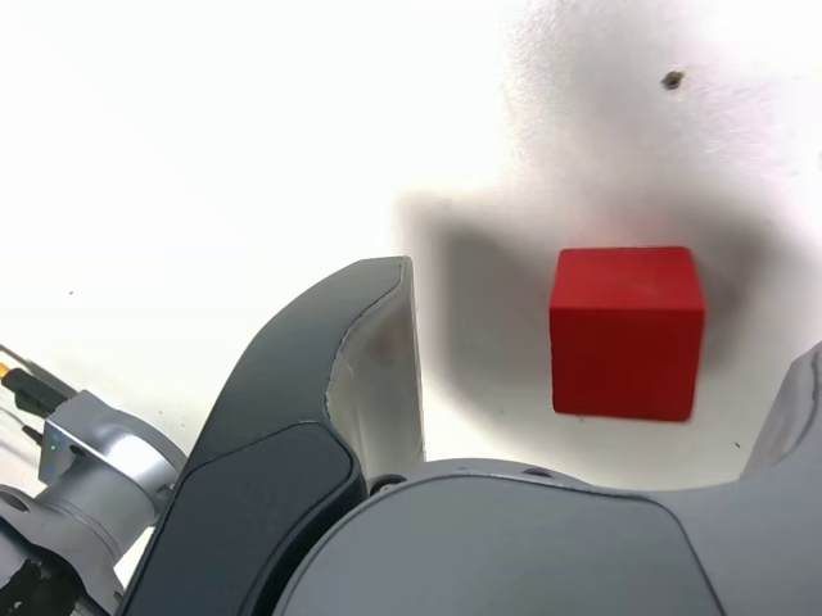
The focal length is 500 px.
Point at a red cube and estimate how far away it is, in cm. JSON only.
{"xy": [626, 311], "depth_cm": 13.3}
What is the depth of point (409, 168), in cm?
17.9
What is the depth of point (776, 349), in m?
0.17
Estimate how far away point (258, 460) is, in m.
0.07
